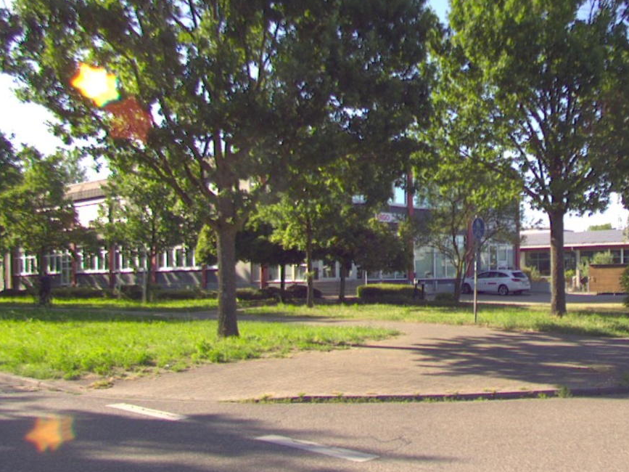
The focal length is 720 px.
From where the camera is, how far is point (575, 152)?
61.9 ft

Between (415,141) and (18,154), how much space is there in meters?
35.8

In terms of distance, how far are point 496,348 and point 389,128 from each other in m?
4.94

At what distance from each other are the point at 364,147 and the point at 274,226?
13463mm

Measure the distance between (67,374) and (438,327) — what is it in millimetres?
10358

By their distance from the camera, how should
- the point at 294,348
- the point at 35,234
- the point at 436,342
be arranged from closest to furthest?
the point at 294,348 → the point at 436,342 → the point at 35,234

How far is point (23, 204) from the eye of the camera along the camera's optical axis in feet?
146

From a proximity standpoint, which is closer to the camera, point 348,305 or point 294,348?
point 294,348

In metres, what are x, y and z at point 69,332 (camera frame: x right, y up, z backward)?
(-7.05, -2.80, -22.34)

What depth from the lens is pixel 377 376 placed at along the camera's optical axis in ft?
36.6

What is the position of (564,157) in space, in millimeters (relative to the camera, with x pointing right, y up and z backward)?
(6561, 2010, -18417)

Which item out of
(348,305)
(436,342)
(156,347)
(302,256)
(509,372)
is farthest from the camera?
(302,256)

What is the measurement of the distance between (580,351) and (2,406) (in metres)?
10.3

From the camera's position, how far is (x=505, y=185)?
78.5 ft

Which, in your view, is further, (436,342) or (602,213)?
(602,213)

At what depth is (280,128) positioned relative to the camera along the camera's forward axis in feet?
49.7

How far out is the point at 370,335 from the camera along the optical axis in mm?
17056

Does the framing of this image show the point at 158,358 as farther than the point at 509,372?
Yes

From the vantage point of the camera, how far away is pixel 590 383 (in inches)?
390

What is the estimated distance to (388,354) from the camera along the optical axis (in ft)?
46.0

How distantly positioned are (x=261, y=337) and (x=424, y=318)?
6.97 m

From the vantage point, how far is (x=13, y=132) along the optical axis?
5499cm

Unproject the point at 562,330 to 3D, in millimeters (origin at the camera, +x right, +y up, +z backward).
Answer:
(6252, -2312, -17504)
